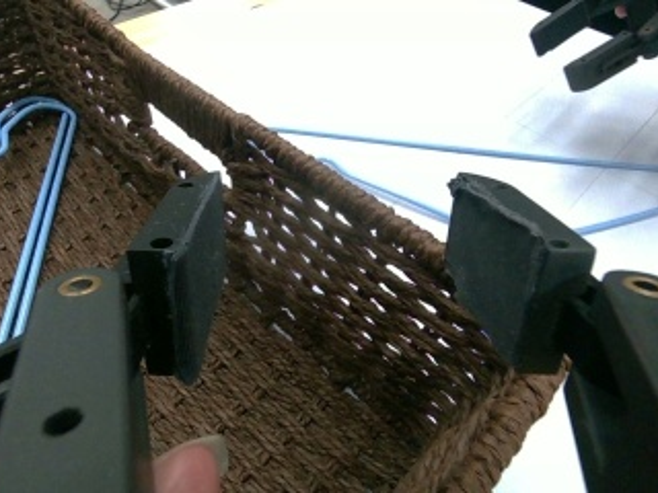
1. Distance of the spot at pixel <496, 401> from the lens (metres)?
About 0.118 metres
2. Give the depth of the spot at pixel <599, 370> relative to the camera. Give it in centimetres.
About 7.4 centimetres
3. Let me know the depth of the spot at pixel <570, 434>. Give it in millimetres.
About 233 millimetres
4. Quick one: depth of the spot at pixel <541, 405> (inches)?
About 4.5 inches
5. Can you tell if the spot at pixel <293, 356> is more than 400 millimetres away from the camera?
No
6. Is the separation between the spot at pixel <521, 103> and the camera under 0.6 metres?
Yes
